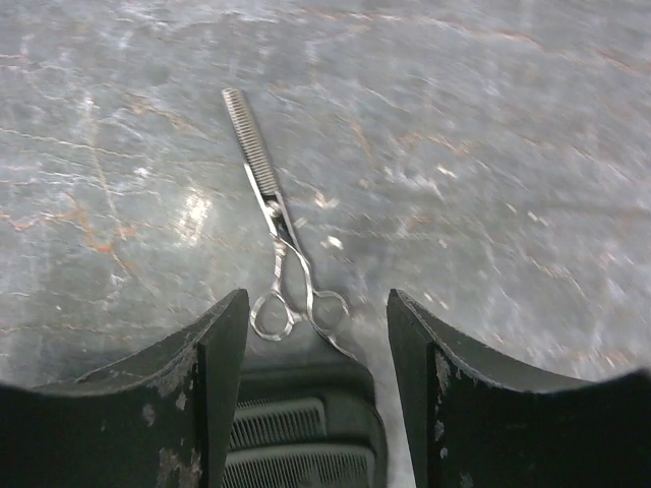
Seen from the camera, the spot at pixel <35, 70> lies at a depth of 0.222 metres.
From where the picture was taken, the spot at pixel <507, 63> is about 0.226 metres away.
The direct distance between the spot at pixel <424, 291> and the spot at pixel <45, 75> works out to 0.250 metres.
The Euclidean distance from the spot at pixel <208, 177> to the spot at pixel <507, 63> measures 0.183 metres.
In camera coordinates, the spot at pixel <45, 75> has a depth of 0.222 metres.
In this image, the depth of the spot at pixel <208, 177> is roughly 0.228 metres.
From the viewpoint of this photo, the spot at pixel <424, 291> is 0.235 metres away.
